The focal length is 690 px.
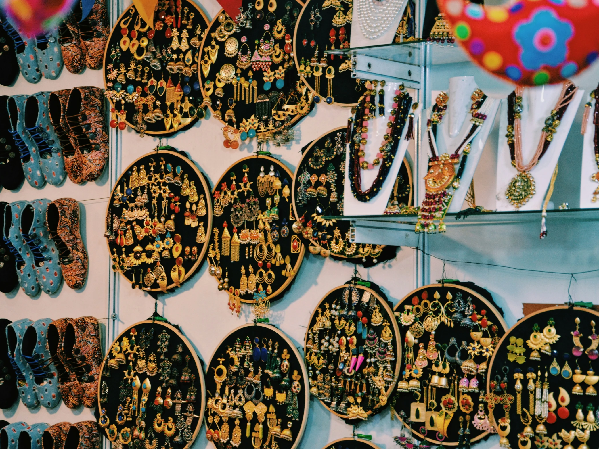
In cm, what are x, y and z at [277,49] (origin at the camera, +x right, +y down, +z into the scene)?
(-8, -63, 246)

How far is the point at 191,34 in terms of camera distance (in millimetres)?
2688

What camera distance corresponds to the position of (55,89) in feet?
10.2

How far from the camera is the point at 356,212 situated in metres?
1.99

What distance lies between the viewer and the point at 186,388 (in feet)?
8.51

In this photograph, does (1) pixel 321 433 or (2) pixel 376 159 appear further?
(1) pixel 321 433

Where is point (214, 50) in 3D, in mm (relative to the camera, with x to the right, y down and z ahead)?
(-323, -660, 2607)

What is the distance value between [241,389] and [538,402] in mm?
1042

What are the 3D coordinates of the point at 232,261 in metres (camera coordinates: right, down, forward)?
(-0.25, 0.14, 2.53)

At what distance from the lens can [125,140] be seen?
9.48ft

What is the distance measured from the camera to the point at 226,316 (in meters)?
2.59

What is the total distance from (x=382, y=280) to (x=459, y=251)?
28 centimetres

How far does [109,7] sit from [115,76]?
330 millimetres

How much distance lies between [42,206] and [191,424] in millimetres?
1168

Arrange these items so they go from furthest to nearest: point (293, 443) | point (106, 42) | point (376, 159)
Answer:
point (106, 42) > point (293, 443) > point (376, 159)

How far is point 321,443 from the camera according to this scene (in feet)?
7.66

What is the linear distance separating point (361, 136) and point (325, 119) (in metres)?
0.41

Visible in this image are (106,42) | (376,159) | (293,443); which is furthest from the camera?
(106,42)

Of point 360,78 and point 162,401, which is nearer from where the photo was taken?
point 360,78

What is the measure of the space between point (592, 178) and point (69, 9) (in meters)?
1.21

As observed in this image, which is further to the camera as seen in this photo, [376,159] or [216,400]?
[216,400]

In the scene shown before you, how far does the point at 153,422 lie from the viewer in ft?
8.73

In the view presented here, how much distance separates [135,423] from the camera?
270cm
